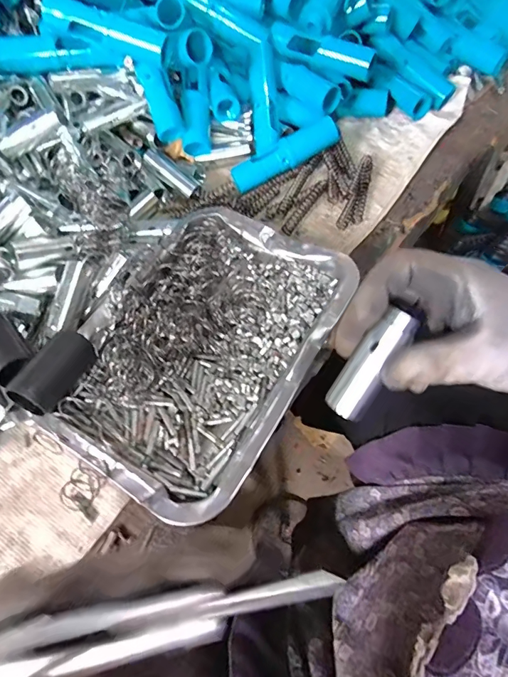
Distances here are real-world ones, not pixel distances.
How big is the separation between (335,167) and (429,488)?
1.154 feet

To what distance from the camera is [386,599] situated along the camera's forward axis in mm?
337

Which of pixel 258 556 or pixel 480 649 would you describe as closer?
pixel 480 649

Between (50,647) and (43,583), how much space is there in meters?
0.02

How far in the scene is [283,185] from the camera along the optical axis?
0.47 metres

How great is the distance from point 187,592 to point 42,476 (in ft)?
0.70

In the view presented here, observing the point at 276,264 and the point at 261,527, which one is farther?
the point at 261,527

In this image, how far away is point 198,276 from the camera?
1.235ft

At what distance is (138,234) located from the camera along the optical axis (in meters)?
0.43

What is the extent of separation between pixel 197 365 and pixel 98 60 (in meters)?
0.33

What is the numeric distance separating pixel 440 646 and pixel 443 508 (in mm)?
166

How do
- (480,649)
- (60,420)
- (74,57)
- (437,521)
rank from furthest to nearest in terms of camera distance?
(74,57), (437,521), (60,420), (480,649)

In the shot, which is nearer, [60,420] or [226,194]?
[60,420]

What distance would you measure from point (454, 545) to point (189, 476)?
22.3 cm

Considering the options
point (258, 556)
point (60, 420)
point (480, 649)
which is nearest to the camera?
point (480, 649)

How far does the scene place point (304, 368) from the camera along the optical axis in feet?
1.05

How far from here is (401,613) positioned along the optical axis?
1.044ft

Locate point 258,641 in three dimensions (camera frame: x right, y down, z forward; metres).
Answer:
(0.004, 0.264, 0.365)

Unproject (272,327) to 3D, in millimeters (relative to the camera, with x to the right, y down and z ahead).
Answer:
(16, -9, 360)

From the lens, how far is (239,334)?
361mm

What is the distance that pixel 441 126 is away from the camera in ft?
1.59

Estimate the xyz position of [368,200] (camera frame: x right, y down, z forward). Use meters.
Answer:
(0.120, -0.145, 0.438)

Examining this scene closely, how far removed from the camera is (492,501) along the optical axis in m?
0.36
